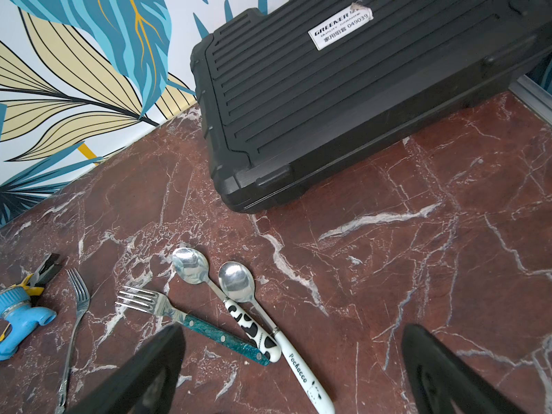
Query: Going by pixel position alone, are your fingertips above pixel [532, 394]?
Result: Yes.
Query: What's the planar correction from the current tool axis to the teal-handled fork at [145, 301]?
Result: The gripper should go 20.0 cm left and 16.5 cm down.
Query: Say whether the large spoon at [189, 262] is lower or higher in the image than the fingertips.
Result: In the image, the large spoon at [189, 262] appears higher than the fingertips.
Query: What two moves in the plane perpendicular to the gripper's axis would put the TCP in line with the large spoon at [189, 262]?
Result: To center the large spoon at [189, 262] on the tool axis, the gripper moves 12.7 cm left and 10.1 cm down.
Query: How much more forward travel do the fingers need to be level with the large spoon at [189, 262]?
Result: That'd be 16.3 cm.
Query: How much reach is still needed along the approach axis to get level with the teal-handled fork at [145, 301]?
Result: That'd be 16.4 cm.
